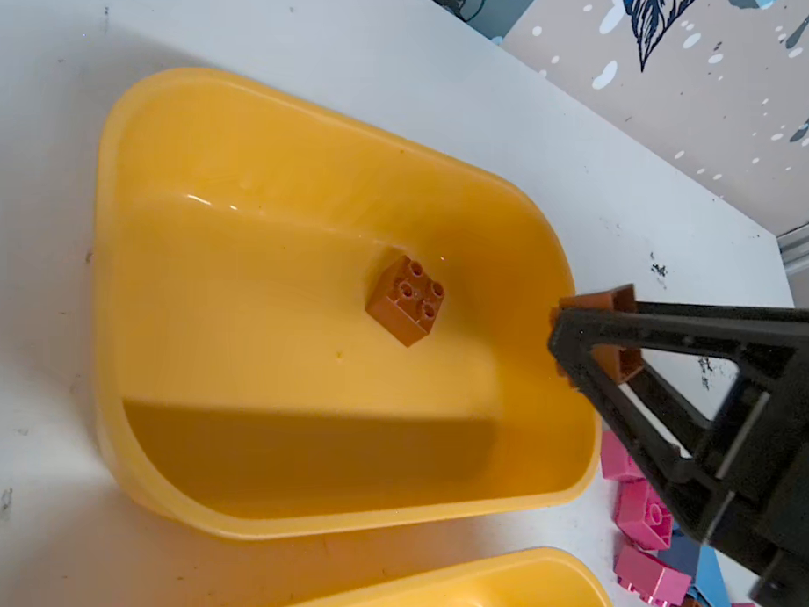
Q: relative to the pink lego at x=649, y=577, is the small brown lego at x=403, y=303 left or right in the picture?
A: left
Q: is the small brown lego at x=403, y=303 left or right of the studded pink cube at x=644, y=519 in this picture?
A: left
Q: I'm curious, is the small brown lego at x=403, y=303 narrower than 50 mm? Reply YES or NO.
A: YES.
